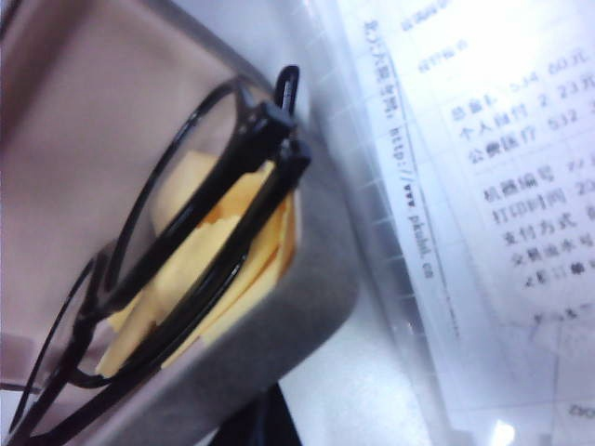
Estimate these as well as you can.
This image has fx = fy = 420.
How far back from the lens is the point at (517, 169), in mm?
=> 92 mm
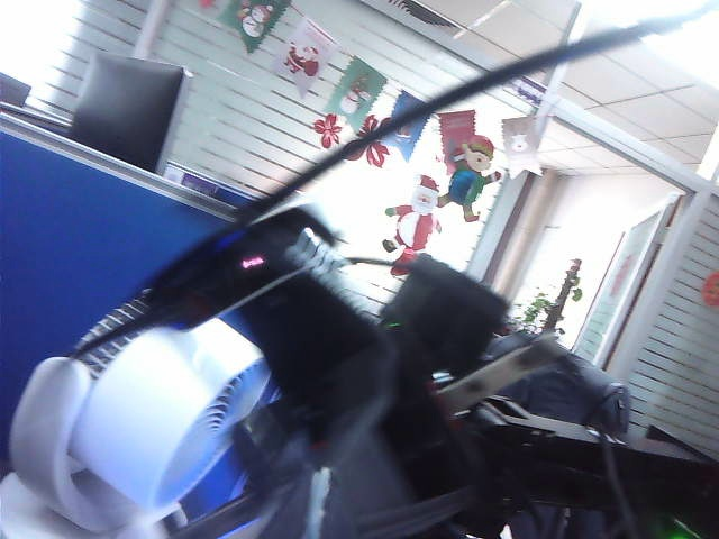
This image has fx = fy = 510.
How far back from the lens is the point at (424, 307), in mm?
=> 275 mm
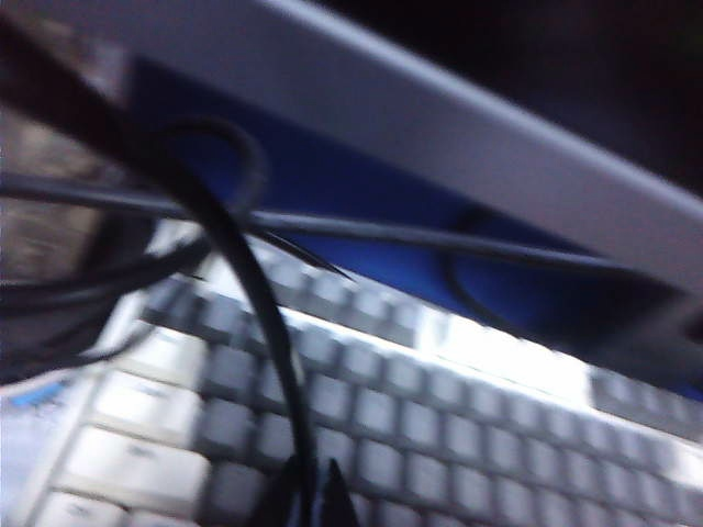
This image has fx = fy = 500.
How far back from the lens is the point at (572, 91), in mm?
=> 66 mm
